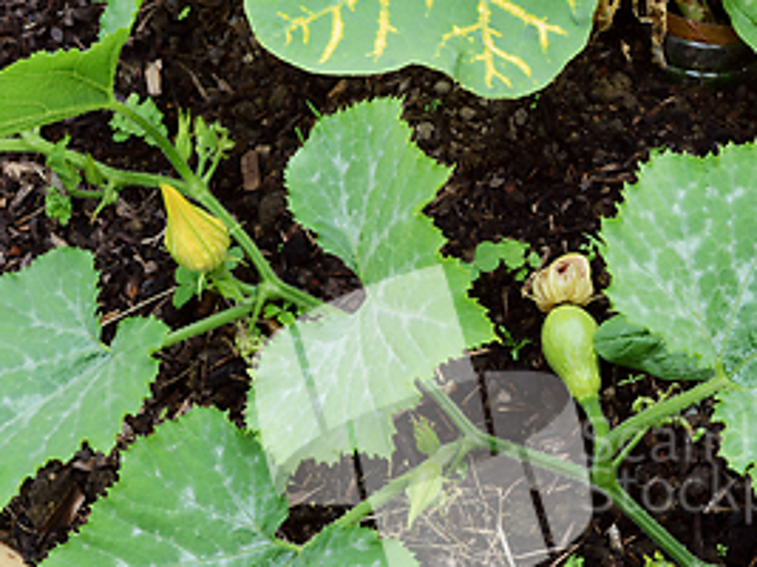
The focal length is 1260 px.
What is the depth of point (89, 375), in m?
0.885
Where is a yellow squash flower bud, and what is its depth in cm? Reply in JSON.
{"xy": [194, 233], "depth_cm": 87.8}
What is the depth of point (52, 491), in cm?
108.5
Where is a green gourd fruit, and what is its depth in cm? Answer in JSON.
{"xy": [574, 350], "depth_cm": 90.7}
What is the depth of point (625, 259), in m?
0.780
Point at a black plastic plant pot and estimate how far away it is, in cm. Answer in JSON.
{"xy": [707, 52], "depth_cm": 101.9}
